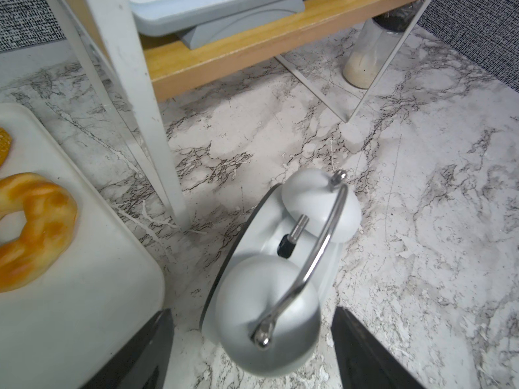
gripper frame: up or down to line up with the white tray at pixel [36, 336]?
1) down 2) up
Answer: 1)
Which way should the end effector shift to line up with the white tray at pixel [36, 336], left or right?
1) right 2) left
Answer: 2)
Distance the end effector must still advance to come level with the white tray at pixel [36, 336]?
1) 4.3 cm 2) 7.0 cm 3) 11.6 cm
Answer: 1)
